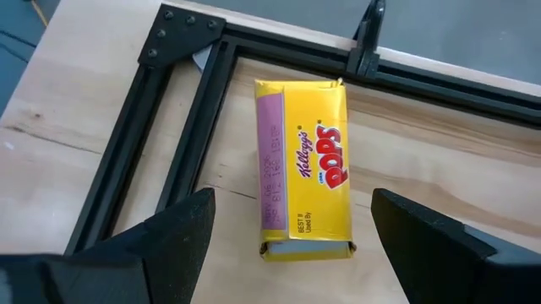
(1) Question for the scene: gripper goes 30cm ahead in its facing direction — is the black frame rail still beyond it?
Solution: No.
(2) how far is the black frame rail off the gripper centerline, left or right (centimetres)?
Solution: 6.9 left
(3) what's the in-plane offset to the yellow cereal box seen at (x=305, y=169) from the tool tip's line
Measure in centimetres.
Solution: 0.3 right and 1.3 up
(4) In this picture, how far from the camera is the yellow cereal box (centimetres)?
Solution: 10.7
